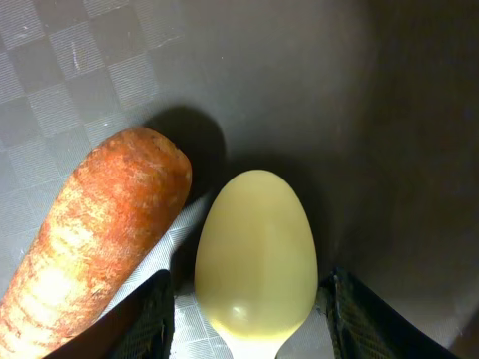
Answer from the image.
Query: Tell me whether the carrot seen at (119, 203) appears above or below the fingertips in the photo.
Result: above
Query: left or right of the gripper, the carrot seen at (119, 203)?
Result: left
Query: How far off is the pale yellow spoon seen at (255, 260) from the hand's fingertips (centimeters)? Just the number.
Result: 1.6
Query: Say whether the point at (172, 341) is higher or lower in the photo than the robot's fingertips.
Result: lower
